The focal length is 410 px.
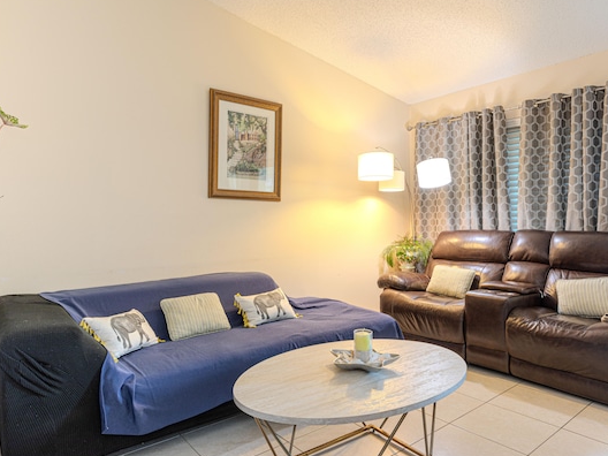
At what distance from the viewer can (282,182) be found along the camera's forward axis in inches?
147

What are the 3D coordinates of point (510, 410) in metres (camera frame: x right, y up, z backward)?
(1.26, -1.11, -2.45)

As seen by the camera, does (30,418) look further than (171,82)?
No

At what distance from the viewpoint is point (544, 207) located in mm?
3676

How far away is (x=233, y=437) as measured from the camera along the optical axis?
87.2 inches

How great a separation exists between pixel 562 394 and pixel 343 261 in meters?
2.16

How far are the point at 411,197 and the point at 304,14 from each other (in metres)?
2.41

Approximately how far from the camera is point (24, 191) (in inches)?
100

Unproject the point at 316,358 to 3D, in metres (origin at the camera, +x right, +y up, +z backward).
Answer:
(0.06, -0.66, -2.05)

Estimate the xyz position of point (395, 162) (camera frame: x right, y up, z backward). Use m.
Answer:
(1.05, 0.75, -4.66)

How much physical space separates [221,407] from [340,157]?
270cm

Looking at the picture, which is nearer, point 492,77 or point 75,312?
point 75,312

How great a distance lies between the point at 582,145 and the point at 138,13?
11.9 ft

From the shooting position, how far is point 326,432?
7.32 feet

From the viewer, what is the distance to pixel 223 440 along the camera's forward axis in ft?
7.16

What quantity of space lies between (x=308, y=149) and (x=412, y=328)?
1.91 meters

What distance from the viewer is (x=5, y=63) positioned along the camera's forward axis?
8.16 ft

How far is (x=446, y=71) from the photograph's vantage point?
3.98 m

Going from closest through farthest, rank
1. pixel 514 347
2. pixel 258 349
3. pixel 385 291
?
pixel 258 349, pixel 514 347, pixel 385 291

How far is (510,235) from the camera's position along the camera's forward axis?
374cm

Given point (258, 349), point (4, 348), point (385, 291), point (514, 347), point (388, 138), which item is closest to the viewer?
point (4, 348)

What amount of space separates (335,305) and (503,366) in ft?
4.35
